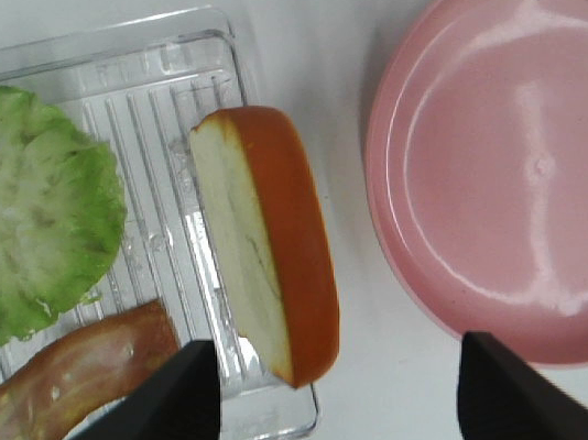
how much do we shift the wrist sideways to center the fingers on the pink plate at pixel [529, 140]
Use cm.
Best guess: 10.9 centimeters to the right.

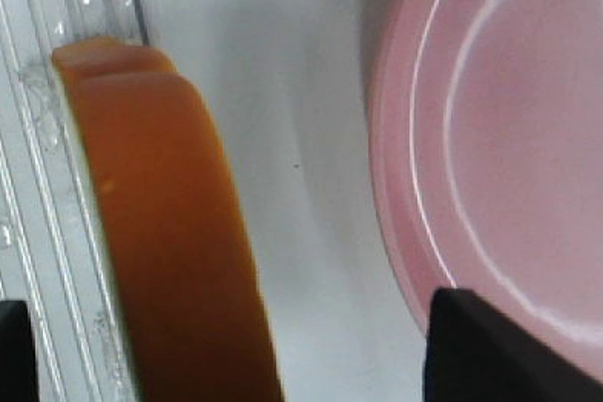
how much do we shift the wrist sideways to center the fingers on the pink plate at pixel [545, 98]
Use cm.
Best guess: 9.3 centimeters to the right.

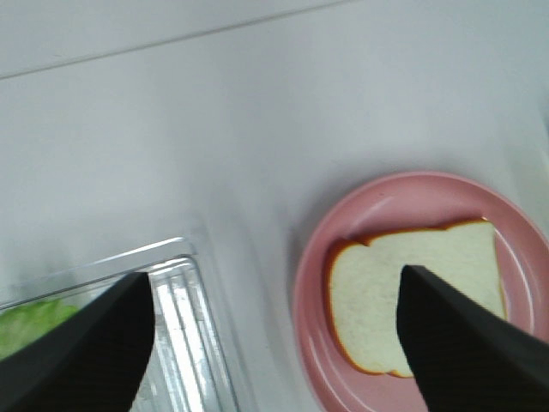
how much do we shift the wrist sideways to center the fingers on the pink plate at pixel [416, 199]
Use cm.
Best guess: 11.6 centimeters to the right.

